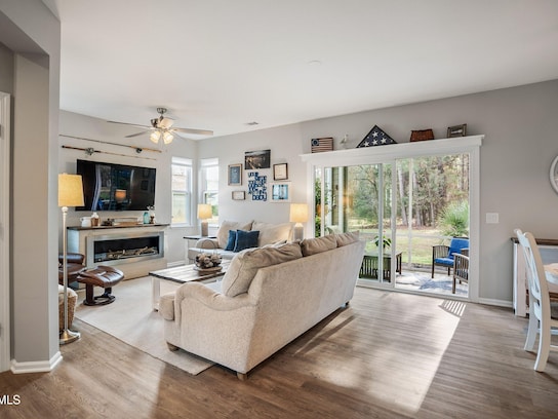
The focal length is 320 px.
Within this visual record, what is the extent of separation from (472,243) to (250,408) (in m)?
3.73

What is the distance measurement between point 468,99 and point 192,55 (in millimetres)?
3618

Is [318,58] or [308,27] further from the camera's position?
[318,58]

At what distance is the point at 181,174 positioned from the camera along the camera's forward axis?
23.1ft

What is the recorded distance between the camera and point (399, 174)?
276 inches

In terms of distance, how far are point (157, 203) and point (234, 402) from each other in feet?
16.6

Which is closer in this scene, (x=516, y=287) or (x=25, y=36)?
(x=25, y=36)

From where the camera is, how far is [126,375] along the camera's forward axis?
7.73 feet

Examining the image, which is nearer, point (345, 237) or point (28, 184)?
point (28, 184)

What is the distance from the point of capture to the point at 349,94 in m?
4.37

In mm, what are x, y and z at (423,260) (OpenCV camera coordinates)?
(3101, 1095, 6910)

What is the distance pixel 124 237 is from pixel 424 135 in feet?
16.7

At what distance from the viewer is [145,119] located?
222 inches

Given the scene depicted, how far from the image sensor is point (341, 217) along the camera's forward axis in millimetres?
5374

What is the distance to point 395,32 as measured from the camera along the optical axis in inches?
110

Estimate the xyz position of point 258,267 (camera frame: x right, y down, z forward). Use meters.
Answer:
(-0.15, 0.42, 2.29)

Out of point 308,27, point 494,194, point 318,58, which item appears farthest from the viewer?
point 494,194

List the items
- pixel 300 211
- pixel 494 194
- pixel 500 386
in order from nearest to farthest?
1. pixel 500 386
2. pixel 494 194
3. pixel 300 211

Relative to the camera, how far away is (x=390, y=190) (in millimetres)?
4927

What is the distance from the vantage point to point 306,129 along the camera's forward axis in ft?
18.7

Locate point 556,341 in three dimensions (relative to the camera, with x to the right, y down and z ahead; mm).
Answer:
(2661, 1266, 3112)

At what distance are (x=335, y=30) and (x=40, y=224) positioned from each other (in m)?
2.90

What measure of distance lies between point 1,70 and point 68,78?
63.3 inches
